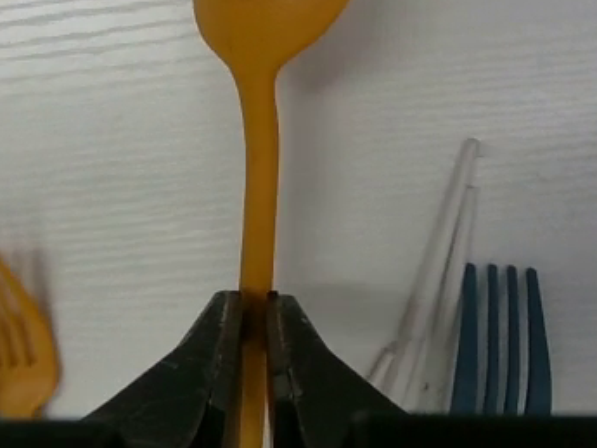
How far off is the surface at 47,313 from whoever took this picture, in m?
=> 0.175 meters, roughly.
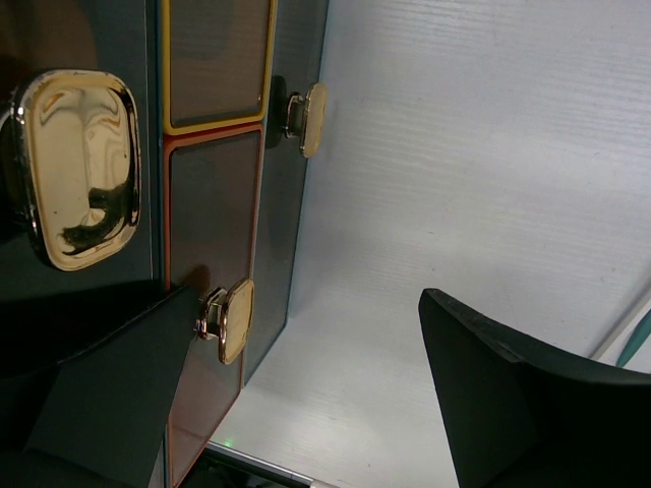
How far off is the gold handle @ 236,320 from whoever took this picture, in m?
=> 0.177 meters, roughly.
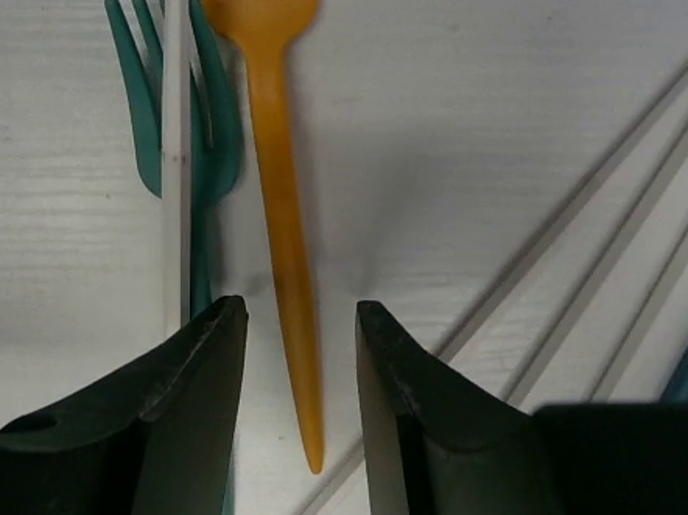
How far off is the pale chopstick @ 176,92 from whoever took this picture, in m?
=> 0.116 meters, roughly.
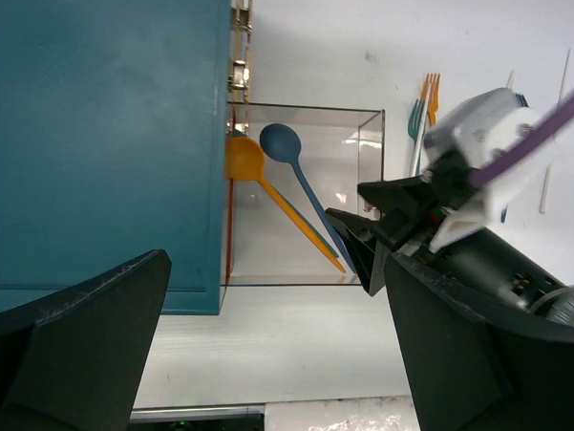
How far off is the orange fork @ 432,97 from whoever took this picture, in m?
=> 0.486 meters, roughly.
